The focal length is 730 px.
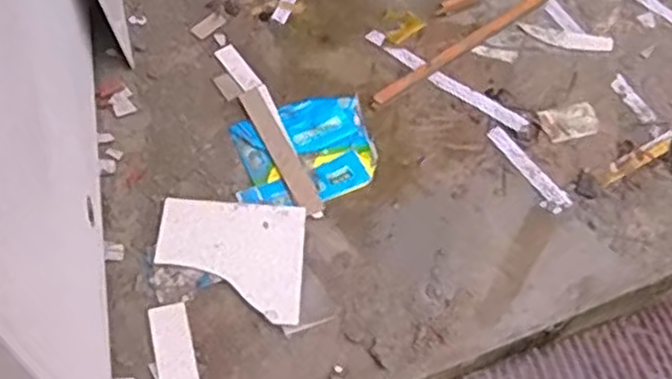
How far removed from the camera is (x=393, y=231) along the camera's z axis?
5.662ft

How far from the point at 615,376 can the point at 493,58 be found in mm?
853

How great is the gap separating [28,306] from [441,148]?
1157 millimetres

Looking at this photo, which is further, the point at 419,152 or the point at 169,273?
the point at 419,152

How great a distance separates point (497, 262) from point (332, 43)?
2.506 ft

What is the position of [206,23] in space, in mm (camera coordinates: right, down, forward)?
(-368, -469, 2030)

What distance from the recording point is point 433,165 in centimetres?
182.2

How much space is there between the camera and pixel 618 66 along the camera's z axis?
203.7cm

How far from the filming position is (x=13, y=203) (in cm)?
95.9

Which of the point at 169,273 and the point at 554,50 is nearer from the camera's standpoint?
the point at 169,273

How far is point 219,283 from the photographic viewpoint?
1.613 m

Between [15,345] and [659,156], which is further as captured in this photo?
[659,156]

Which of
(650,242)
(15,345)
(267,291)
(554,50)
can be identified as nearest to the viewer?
(15,345)

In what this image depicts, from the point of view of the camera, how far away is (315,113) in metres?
1.883

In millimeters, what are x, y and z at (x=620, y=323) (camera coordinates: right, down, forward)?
(672, 321, 1847)

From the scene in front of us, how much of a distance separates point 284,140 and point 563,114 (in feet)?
2.336

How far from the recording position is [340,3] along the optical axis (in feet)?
6.969

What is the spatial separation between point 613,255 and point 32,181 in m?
1.278

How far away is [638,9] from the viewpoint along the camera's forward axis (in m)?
2.141

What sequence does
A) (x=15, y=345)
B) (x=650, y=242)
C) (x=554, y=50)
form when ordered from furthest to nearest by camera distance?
(x=554, y=50) > (x=650, y=242) > (x=15, y=345)

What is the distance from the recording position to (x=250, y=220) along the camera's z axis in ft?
5.548

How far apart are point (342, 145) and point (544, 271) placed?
55.3 cm

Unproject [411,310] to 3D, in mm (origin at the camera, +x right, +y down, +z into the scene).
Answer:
(158, 260, 1604)
